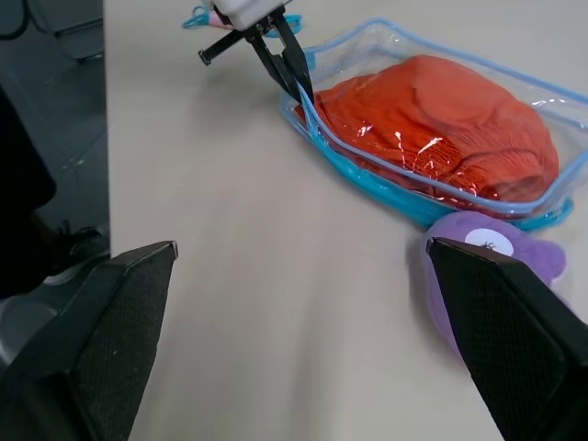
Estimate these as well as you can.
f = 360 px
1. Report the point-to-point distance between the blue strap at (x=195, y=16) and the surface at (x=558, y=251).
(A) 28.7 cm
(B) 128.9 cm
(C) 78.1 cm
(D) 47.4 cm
(D) 47.4 cm
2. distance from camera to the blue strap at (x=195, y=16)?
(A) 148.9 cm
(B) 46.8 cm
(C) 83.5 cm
(B) 46.8 cm
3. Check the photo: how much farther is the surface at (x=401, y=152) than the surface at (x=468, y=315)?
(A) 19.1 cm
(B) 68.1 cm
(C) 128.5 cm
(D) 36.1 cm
(A) 19.1 cm
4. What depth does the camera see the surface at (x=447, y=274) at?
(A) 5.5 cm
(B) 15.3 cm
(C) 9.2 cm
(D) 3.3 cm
(C) 9.2 cm
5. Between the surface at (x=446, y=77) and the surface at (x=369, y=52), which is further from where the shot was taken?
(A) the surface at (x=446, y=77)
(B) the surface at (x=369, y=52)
(B) the surface at (x=369, y=52)
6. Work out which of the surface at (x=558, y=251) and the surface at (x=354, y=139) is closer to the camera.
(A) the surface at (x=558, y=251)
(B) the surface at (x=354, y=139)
(A) the surface at (x=558, y=251)
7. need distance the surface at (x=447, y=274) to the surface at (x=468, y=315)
1.4 cm
